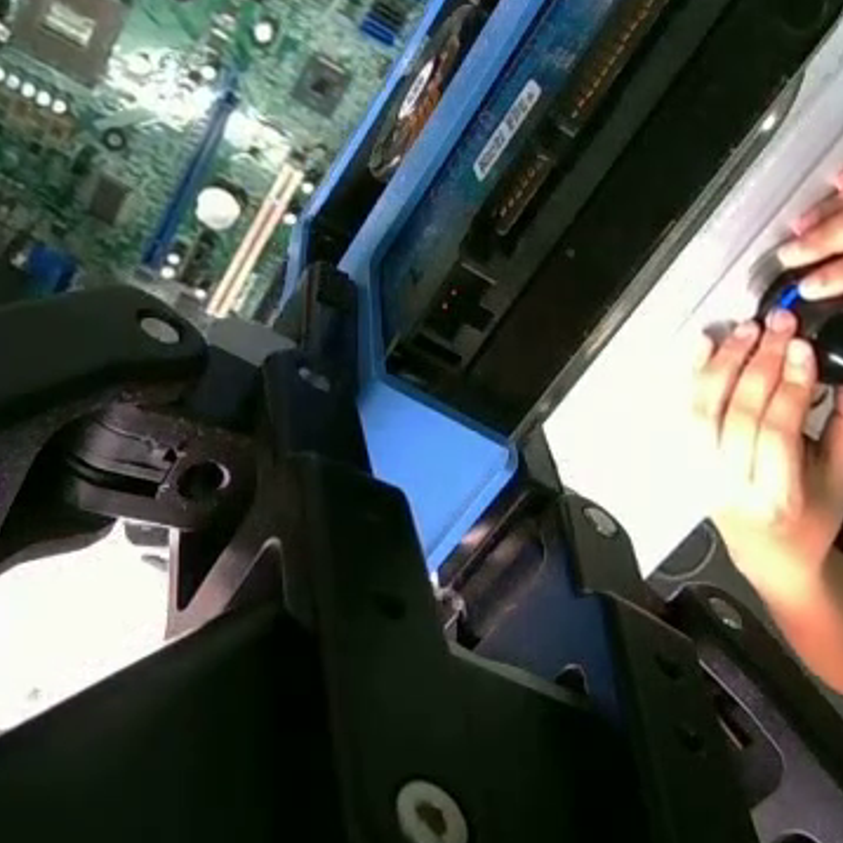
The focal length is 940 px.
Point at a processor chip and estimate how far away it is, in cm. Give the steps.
Location: (69, 24)
Endpoints: (22, 5), (114, 42)
Size in pixels = sqrt((114 - 22)^2 + (42 - 5)^2) = 99 px
Physical size ≈ 4.1 cm
Distance = focal length * physical size / size in pixels = 940 * 4.1 / 99 = 38.9 cm
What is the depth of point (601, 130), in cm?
12.4
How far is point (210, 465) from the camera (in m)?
0.113
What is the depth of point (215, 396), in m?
0.113
